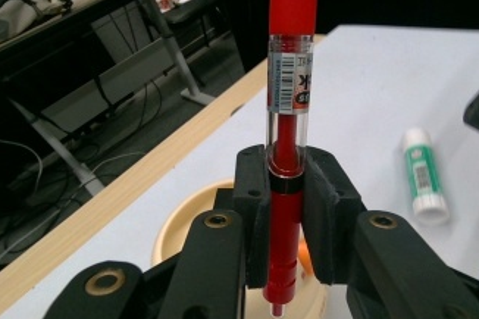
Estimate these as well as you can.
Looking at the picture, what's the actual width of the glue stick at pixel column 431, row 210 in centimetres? Looks like 2.3 centimetres.
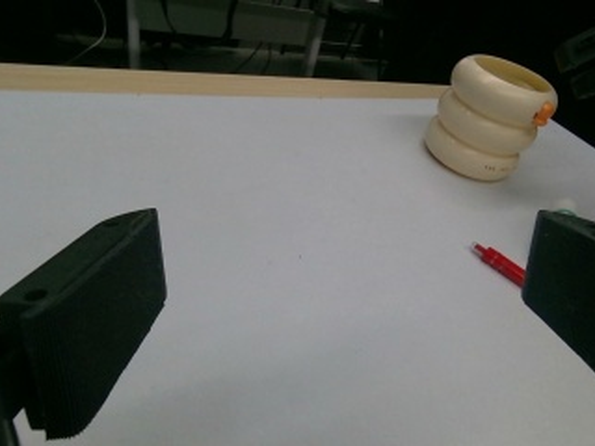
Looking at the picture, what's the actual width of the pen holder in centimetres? Looks like 9.6 centimetres.
